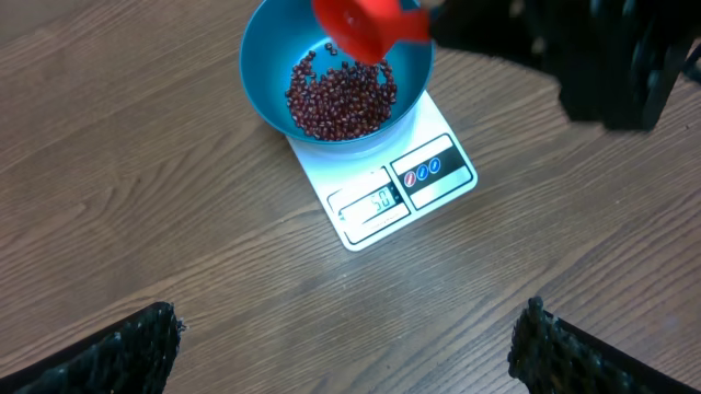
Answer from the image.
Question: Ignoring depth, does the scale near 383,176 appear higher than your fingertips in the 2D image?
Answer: Yep

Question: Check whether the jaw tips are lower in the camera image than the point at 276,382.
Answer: Nope

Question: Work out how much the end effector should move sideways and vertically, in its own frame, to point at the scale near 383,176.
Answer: Right 32 mm, then down 67 mm

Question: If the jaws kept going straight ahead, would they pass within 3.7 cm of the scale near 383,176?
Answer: Nope

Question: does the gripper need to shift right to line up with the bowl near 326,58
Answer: Nope

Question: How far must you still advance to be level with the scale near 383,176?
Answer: 263 mm

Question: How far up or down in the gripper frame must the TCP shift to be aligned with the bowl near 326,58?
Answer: Up 40 mm

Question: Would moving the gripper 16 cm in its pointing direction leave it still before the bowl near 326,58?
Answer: Yep

